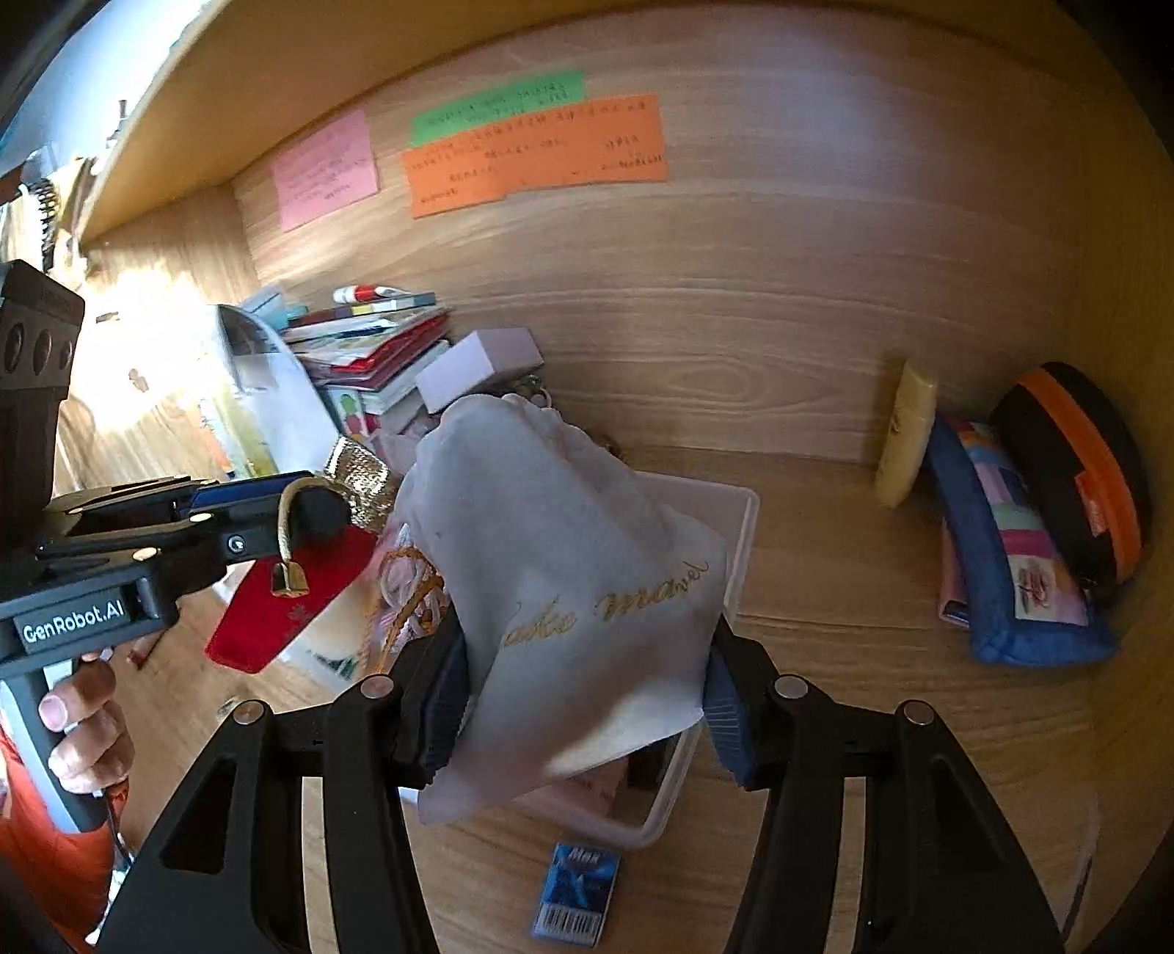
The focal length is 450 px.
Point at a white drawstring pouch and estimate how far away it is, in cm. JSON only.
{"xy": [585, 591], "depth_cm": 8.6}
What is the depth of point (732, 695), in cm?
7.6
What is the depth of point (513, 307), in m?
0.34
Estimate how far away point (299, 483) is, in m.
0.12
